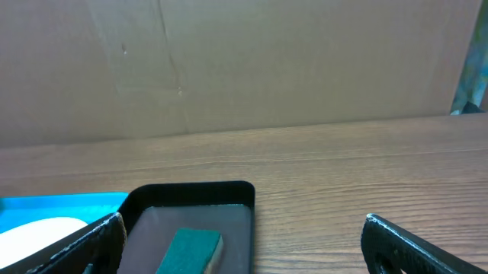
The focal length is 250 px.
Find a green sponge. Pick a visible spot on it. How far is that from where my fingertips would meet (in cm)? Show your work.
Where the fingertips would meet: pixel (241, 226), depth ≈ 9.5 cm
Green sponge: pixel (192, 256), depth ≈ 26.7 cm
Ahead = object depth - fingertip depth = 26.7 - 9.5 = 17.2 cm
Right of the fingertips ≈ -5.3 cm
Down from the fingertips ≈ 9.6 cm
Distance = √(ahead² + right² + down²) = √(17.2² + (-5.3)² + 9.6²) = 20.4 cm
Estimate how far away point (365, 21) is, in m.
0.518
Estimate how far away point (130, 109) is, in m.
0.629
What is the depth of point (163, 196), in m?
0.379
